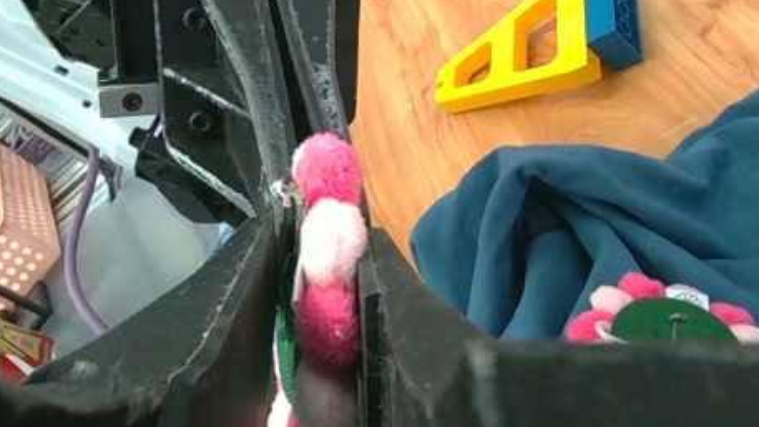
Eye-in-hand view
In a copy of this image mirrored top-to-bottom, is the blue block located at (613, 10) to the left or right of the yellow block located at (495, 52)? Right.
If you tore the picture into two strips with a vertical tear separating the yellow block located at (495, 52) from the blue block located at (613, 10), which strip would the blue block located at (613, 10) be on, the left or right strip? Right.
